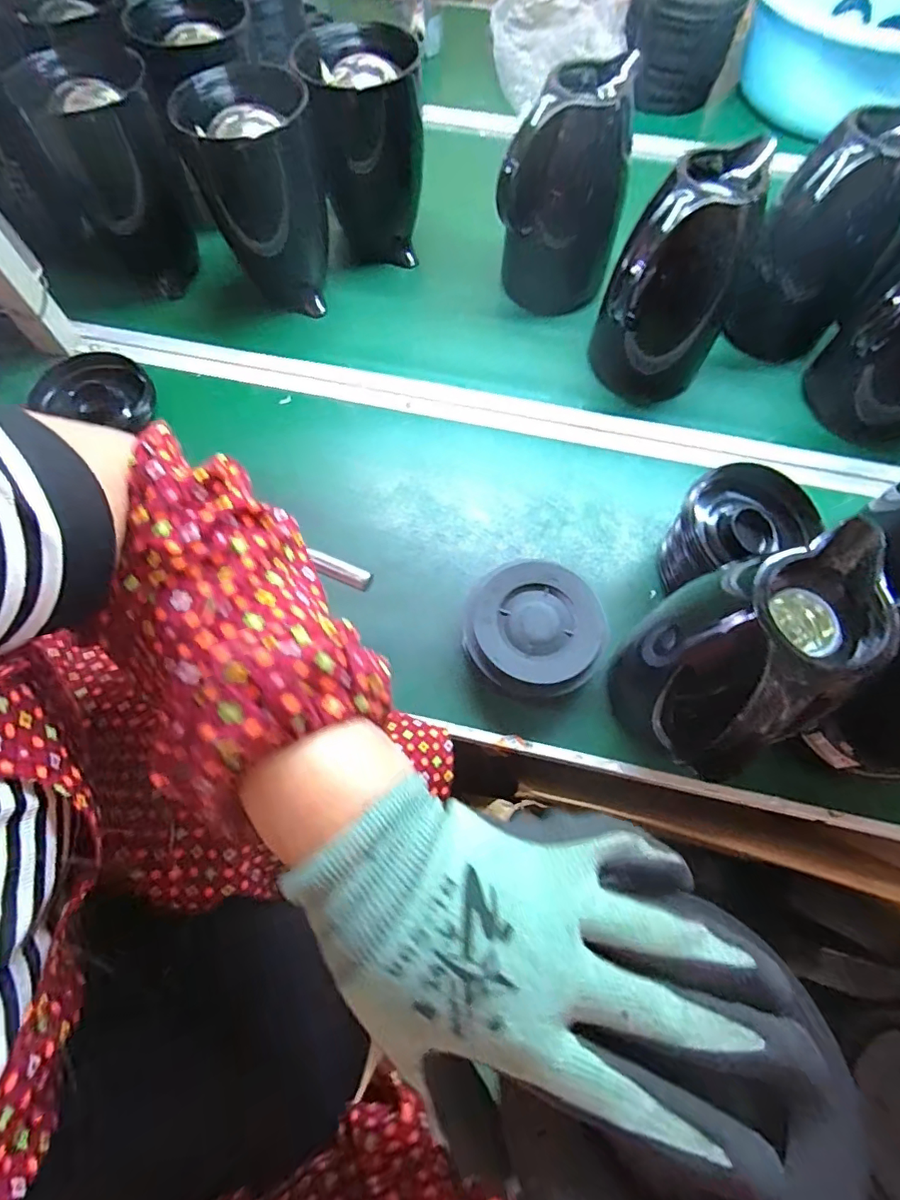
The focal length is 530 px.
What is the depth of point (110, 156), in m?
0.556
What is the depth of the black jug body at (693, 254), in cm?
52.7
